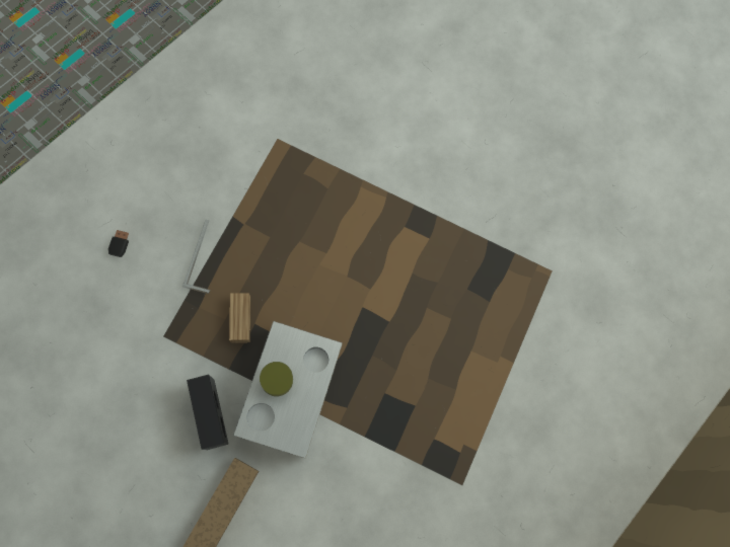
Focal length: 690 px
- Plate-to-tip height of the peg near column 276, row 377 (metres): 0.022 m
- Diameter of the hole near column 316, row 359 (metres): 0.028 m
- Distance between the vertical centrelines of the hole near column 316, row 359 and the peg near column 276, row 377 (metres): 0.047 m
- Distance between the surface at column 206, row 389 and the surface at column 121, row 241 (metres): 0.212 m
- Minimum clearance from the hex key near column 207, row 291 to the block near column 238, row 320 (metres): 0.026 m
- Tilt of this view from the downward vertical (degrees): 16 degrees
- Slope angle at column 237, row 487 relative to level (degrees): 0 degrees
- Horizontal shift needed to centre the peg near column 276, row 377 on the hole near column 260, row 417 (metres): 0.042 m
